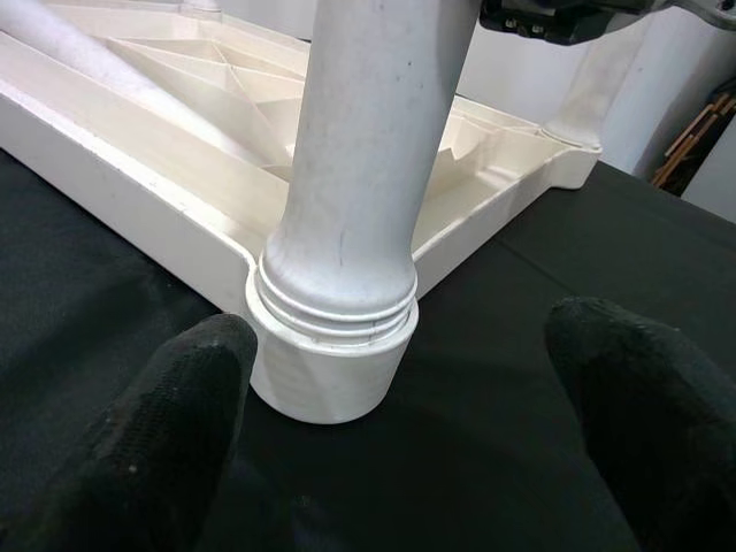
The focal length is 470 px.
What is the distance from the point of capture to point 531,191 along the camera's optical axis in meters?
0.335

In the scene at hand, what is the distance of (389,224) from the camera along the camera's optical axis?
0.416 ft

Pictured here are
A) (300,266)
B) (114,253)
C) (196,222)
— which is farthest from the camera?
(114,253)

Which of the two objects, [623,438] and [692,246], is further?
[692,246]

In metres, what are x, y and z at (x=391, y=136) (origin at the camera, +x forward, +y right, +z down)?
(0.112, 0.005, -0.033)

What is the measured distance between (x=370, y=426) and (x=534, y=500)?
57 mm

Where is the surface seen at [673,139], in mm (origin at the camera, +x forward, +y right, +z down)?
(1109, 716, -321)

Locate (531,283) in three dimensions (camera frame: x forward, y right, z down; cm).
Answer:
(27.0, 9.2, 0.5)

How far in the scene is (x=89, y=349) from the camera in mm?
160

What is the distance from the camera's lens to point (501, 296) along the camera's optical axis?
0.250 meters

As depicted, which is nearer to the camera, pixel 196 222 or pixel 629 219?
pixel 196 222

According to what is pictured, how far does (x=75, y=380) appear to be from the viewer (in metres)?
0.150

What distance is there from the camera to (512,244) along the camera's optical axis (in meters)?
0.306

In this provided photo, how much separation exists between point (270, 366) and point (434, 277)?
106mm

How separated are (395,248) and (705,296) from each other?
0.278 m

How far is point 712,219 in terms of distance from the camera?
44.3cm

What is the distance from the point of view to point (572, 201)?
401 millimetres

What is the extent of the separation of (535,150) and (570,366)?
0.320 meters

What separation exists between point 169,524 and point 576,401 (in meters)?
0.070

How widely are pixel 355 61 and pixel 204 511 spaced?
92 mm

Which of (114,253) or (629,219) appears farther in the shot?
(629,219)

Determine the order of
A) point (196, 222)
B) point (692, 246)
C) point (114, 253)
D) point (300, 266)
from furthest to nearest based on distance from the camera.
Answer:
1. point (692, 246)
2. point (114, 253)
3. point (196, 222)
4. point (300, 266)

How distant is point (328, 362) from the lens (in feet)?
0.452
